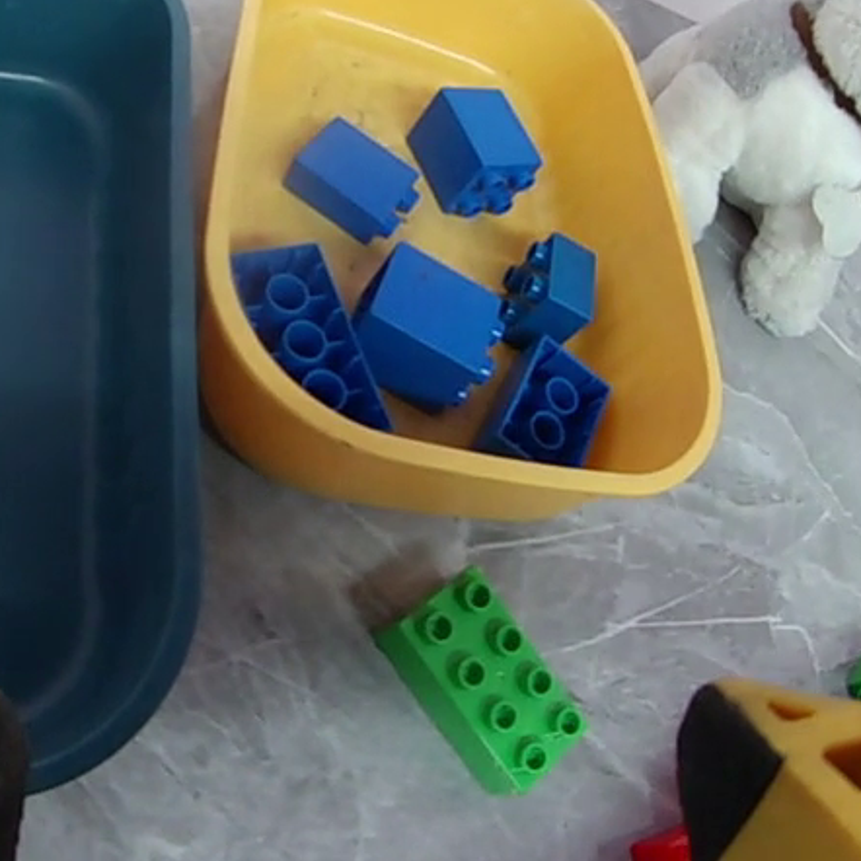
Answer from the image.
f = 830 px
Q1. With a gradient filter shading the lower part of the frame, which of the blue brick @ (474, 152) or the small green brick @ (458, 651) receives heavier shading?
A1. the small green brick

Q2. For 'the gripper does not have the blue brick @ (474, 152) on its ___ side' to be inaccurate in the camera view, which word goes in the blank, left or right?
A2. right

